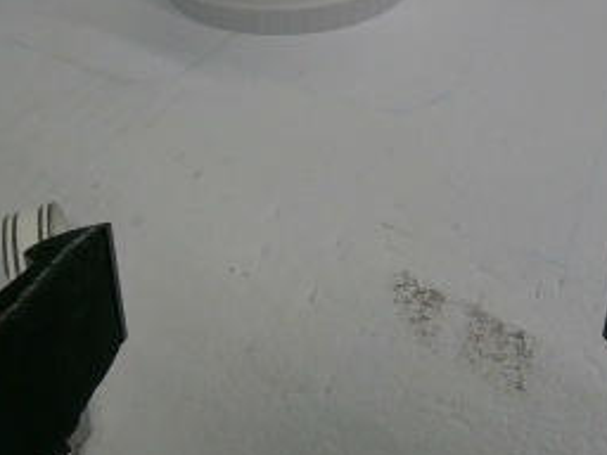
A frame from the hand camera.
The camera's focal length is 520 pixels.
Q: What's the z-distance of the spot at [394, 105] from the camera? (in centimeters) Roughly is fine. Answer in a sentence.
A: The spot at [394, 105] sits about 25 centimeters away.
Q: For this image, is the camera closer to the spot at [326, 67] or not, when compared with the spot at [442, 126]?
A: no
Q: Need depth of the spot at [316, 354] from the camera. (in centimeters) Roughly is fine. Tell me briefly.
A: Maybe 17 centimeters.
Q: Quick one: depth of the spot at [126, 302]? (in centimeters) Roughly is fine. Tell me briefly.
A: 18 centimeters.
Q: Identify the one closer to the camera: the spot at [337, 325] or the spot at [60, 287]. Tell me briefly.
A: The spot at [60, 287], I think.
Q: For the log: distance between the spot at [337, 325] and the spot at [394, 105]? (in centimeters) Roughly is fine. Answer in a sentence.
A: The distance is about 12 centimeters.
